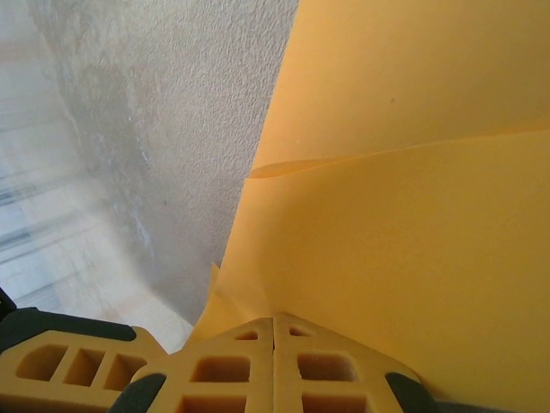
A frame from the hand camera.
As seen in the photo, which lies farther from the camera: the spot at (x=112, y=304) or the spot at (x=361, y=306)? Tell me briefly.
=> the spot at (x=112, y=304)
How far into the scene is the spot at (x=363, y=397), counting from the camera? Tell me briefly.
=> About 5.9cm from the camera.
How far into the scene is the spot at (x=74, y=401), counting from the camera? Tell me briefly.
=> Somewhere near 9.1cm.
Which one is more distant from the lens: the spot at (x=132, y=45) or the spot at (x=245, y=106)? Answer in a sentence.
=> The spot at (x=132, y=45) sits farther back.
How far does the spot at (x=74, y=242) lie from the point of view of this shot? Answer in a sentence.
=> It's 28.6cm away.
